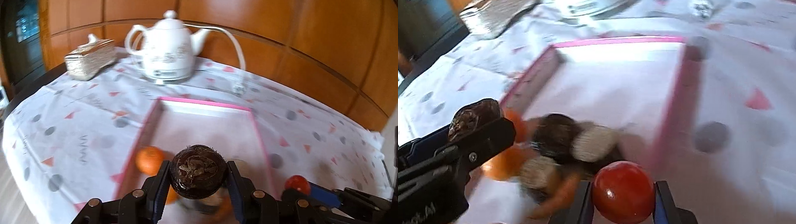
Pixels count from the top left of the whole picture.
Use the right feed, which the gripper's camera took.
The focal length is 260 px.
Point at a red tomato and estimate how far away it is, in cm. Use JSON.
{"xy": [624, 193], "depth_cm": 11.0}
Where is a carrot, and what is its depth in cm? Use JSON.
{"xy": [560, 198], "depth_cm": 18.3}
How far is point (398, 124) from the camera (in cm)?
41.4
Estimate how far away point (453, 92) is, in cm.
41.2
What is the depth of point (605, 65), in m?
0.310
